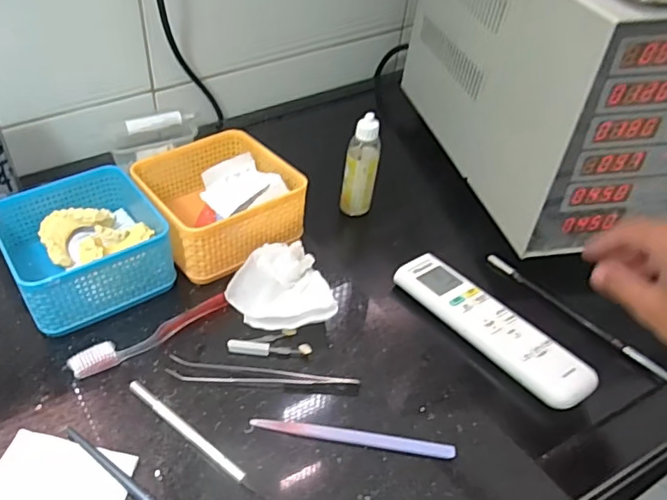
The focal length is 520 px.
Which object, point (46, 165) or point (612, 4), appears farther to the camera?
point (46, 165)

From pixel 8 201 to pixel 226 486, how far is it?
0.322m

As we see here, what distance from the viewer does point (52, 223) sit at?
460 mm

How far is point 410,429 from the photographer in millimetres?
376

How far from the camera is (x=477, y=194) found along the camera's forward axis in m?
0.594

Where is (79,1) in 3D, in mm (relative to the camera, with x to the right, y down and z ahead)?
(-346, -333, 700)

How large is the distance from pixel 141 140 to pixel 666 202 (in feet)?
1.836

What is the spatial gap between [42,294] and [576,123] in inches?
16.95

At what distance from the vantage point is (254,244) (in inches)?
18.70

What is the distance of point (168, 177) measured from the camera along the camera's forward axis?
52.7 centimetres

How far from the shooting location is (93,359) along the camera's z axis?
0.378m

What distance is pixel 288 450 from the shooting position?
351mm

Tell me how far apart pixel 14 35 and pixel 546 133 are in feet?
2.057

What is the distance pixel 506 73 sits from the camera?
53.7 cm

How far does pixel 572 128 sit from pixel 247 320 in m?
0.289

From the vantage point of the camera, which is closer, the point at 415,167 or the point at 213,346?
the point at 213,346

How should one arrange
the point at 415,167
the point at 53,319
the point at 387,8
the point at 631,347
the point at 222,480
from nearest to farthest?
the point at 222,480
the point at 53,319
the point at 631,347
the point at 415,167
the point at 387,8

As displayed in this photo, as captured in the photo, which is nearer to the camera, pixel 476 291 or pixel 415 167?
pixel 476 291

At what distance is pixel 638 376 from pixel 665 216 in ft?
0.499

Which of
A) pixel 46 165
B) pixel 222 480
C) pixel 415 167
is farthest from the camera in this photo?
pixel 415 167

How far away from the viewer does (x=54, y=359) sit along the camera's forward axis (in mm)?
385

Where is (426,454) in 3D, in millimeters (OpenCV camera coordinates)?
(62, 142, 361)

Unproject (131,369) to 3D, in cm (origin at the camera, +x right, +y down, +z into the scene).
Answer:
(-16.1, 9.6, 38.7)
